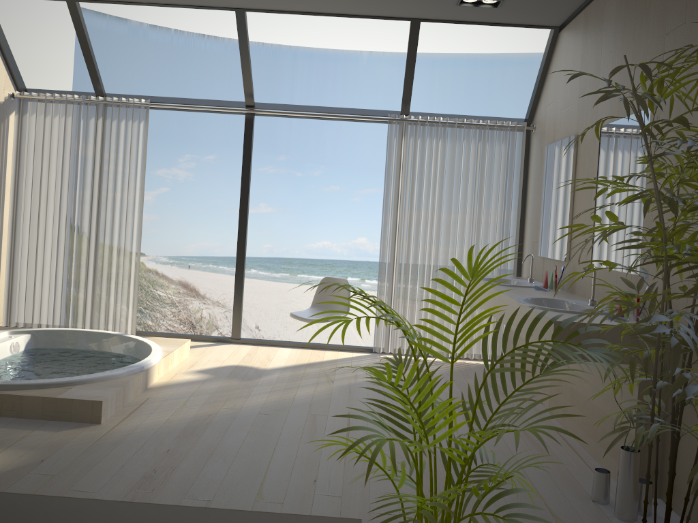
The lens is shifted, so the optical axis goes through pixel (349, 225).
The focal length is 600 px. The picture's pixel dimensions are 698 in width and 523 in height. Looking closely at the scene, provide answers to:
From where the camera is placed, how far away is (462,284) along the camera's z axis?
1.45 metres

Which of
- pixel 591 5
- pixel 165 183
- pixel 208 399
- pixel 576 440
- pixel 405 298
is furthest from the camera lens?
pixel 165 183

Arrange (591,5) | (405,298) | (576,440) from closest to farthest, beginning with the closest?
(576,440)
(591,5)
(405,298)

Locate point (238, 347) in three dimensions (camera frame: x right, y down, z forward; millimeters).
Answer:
(-953, 1060, 5223)

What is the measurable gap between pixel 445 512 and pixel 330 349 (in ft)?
11.9

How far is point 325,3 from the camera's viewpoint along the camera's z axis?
4467 millimetres

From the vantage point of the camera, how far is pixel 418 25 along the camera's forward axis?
4.71 metres

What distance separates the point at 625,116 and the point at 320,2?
90.8 inches

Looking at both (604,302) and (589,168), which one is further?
(589,168)

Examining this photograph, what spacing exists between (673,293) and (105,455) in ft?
8.19

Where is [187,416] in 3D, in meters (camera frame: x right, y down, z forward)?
(-0.91, 1.08, 3.41)

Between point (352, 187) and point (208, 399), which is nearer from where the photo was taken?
point (208, 399)

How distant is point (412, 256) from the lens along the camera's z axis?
526cm

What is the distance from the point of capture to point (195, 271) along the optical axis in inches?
596

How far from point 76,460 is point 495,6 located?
12.5 feet

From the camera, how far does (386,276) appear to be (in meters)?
5.26

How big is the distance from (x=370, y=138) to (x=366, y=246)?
9.19 ft

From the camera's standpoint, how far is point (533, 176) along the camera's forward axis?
5.13 metres

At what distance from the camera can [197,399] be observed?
12.2 ft

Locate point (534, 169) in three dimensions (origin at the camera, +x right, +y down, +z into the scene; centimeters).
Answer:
(157, -47, 510)

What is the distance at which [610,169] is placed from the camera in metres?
3.54

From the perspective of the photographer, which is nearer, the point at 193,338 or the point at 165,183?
the point at 193,338

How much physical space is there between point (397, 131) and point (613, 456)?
3153 millimetres
